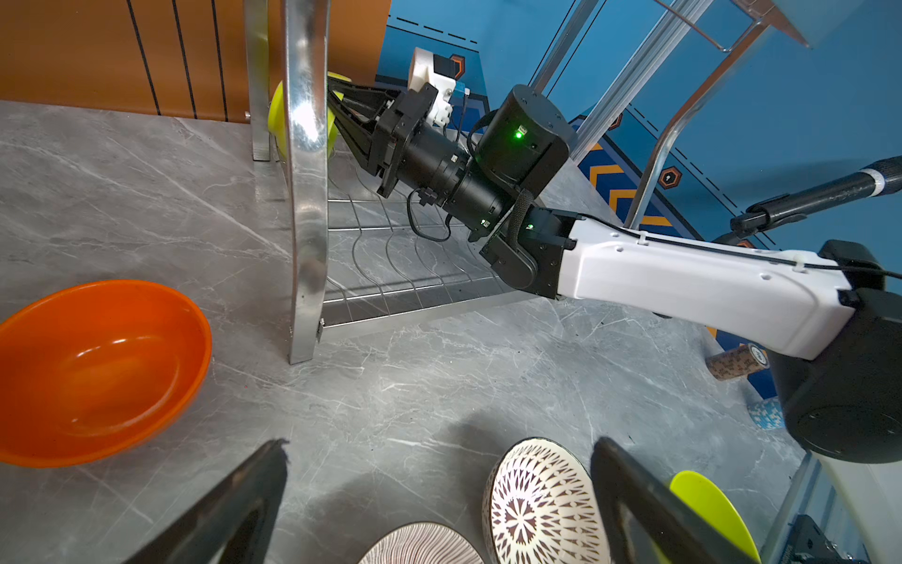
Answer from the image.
For the next grasp on the orange bowl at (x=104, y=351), shift left or shift right?
1. left
2. right
=> 1
what is distance of the orange bowl to the camera
1. 15.3 cm
2. 22.1 cm
3. 10.5 cm
=> 2
